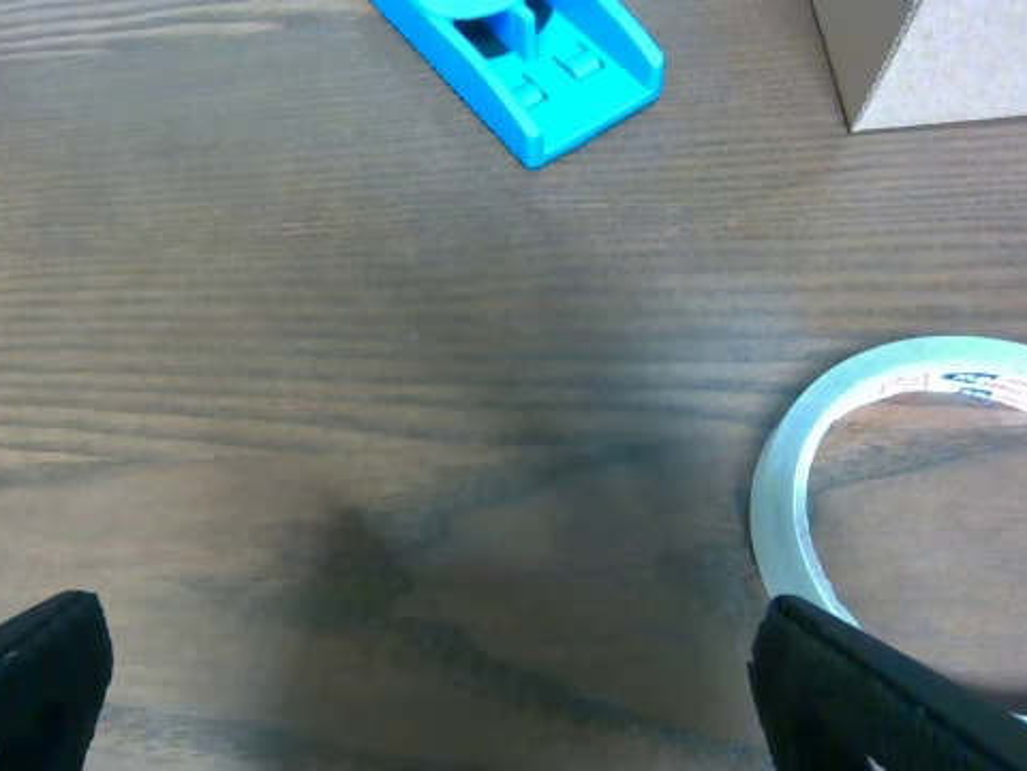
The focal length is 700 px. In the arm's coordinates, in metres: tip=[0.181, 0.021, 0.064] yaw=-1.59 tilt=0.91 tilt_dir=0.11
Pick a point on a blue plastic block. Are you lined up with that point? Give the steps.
Blue plastic block: at (555, 63)
Spot straight below the gripper: (471, 667)
Gap right in the image ≈ 0.032 m
Gap up in the image ≈ 0.184 m
Image right, in the arm's axes = (cos(yaw), sin(yaw)) = (cos(-1.59), sin(-1.59)) = (-0.019, -1.000)
Image up, in the arm's axes = (-sin(yaw), cos(yaw)) = (1.000, -0.019)
Move = gap right × image right + gap up × image up = 0.032 × (-0.019, -1.000) + 0.184 × (1.000, -0.019) = (0.183, -0.035) m
New position = tip + move = (0.181, 0.021) + (0.183, -0.035) = (0.364, -0.014) m
Distance to move = √(0.183² + (-0.035)²) = 0.186 m
Lined up (within 0.02 m)? 0.186 ≥ 0.02, so no
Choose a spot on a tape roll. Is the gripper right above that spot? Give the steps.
Tape roll: at (998, 371)
Spot straight below the gripper: (471, 667)
Gap right in the image ≈ 0.128 m
Gap up in the image ≈ 0.064 m
Image right, in the arm's axes = (cos(yaw), sin(yaw)) = (cos(-1.59), sin(-1.59)) = (-0.019, -1.000)
Image up, in the arm's axes = (-sin(yaw), cos(yaw)) = (1.000, -0.019)
Move = gap right × image right + gap up × image up = 0.128 × (-0.019, -1.000) + 0.064 × (1.000, -0.019) = (0.062, -0.129) m
New position = tip + move = (0.181, 0.021) + (0.062, -0.129) = (0.243, -0.108) m
Distance to move = √(0.062² + (-0.129)²) = 0.143 m
Lined up (within 0.02 m)? 0.143 ≥ 0.02, so no
